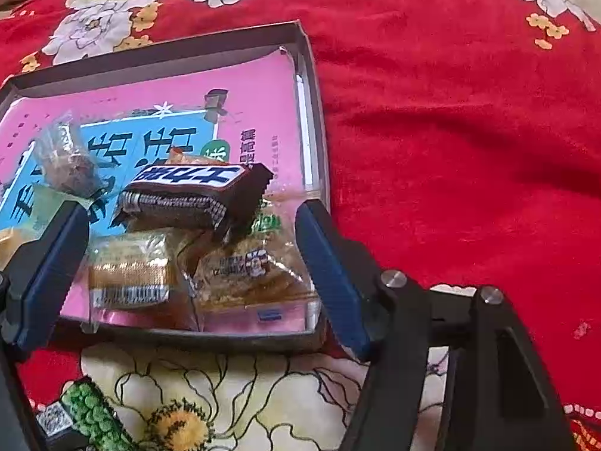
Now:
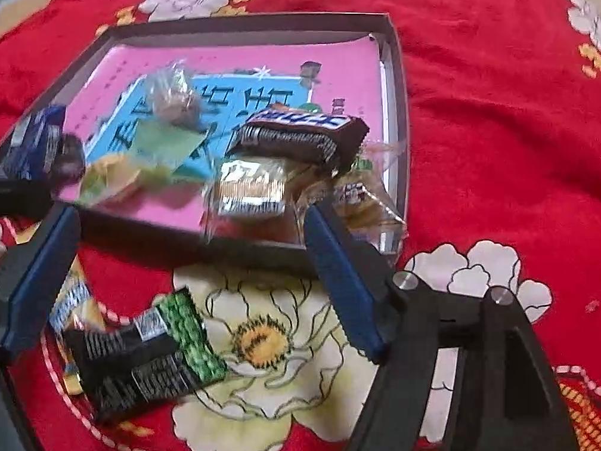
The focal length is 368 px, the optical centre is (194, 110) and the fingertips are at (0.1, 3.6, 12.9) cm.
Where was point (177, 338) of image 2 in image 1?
[85, 432]
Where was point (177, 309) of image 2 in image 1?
[82, 400]
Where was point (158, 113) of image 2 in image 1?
[48, 177]
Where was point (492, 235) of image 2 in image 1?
[447, 273]
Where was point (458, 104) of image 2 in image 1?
[392, 114]
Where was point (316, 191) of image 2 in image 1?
[214, 260]
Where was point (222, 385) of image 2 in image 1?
out of view
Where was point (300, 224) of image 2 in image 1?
[198, 302]
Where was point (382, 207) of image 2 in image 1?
[292, 277]
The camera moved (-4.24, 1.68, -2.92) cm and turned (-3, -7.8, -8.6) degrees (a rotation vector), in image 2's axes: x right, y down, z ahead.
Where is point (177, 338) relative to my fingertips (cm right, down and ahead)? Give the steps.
Same point in image 1: (85, 432)
Lens distortion: too large to triangulate
Depth by eye ~ 14.9 cm
Right of the camera ~ -0.8 cm
Down from the camera ~ 10.7 cm
From the fingertips = (right, down, depth) - fingertips = (-0.8, 10.7, 14.9) - (0.1, 3.6, 12.9) = (-0.9, 7.1, 2.0) cm
Would the fingertips close on that exact spot? no
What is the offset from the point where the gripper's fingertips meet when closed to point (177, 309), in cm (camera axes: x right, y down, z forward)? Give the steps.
Same point in image 1: (82, 400)
Lens distortion: too large to triangulate
Depth by eye ~ 16.2 cm
Right of the camera ~ -0.8 cm
Down from the camera ~ 9.8 cm
From the fingertips = (right, down, depth) - fingertips = (-0.8, 9.8, 16.2) - (0.1, 3.6, 12.9) = (-0.9, 6.2, 3.3) cm
Would the fingertips close on that exact spot? no
